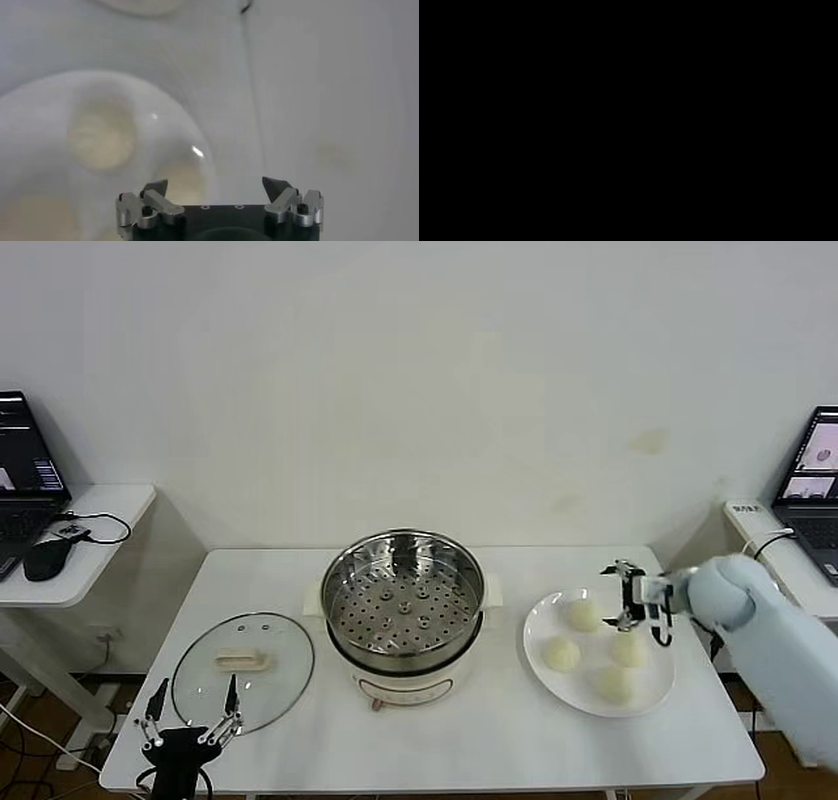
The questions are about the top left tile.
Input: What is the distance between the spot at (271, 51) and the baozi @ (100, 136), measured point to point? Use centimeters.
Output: Approx. 39.3 centimeters
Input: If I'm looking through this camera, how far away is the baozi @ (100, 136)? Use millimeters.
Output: Approx. 289 millimeters
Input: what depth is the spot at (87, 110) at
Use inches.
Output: Approx. 11.1 inches
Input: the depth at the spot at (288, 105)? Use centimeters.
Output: Approx. 48.3 centimeters
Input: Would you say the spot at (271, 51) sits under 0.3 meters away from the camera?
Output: No
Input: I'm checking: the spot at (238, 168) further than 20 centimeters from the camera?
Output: Yes
